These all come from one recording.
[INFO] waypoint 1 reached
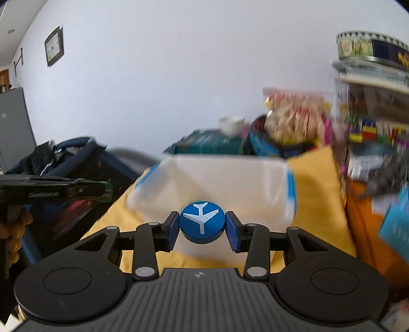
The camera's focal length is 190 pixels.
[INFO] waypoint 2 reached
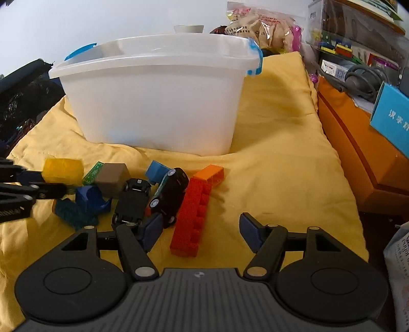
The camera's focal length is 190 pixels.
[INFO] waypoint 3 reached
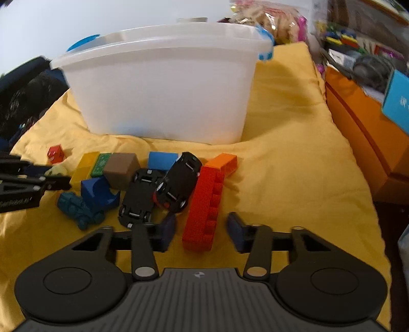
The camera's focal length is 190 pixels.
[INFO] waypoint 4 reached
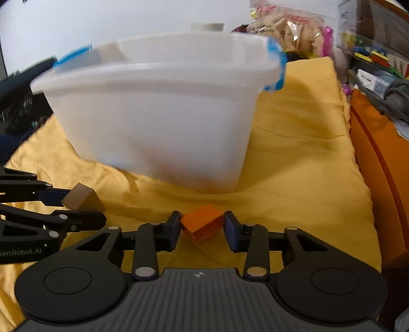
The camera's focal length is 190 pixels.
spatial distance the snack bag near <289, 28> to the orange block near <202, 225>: 483 mm.
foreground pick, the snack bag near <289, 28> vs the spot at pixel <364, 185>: The spot at pixel <364, 185>.
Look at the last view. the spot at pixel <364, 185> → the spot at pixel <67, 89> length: 362 mm.
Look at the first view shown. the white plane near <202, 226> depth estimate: 124 mm.
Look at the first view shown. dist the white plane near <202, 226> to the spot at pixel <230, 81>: 729 mm.
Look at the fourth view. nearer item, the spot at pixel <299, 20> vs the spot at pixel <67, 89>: The spot at pixel <67, 89>.
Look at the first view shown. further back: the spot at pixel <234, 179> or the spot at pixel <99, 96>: The spot at pixel <99, 96>.
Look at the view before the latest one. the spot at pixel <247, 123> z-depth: 280 mm.
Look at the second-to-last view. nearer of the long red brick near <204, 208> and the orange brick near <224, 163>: The long red brick.
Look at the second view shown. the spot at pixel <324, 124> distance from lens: 336 mm.
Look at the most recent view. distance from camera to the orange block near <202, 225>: 130 mm.
